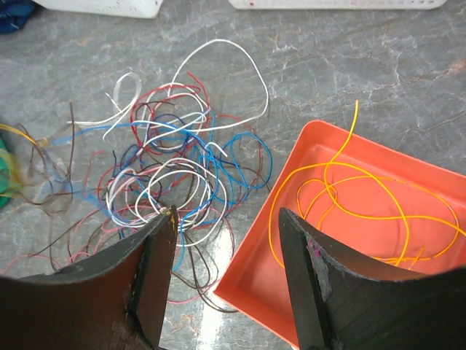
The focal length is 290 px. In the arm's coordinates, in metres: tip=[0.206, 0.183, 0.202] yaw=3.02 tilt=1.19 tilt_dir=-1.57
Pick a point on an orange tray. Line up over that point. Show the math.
Orange tray: at (253, 286)
Spot straight below the gripper: (281, 241)
Offset right in the image ≈ -0.033 m
Offset up in the image ≈ -0.047 m
Image right, in the arm's axes = (cos(yaw), sin(yaw)) = (cos(3.02), sin(3.02)) = (-0.993, 0.121)
Image up, in the arm's axes = (-sin(yaw), cos(yaw)) = (-0.121, -0.993)
Move = offset right × image right + offset up × image up = -0.033 × (-0.993, 0.121) + (-0.047) × (-0.121, -0.993) = (0.038, 0.043) m
New position = tip + move = (0.206, 0.183) + (0.038, 0.043) = (0.244, 0.226) m
Length of the move = √(0.038² + 0.043²) = 0.057 m
Lined up already (within 0.02 m)? 0.057 ≥ 0.02, so no
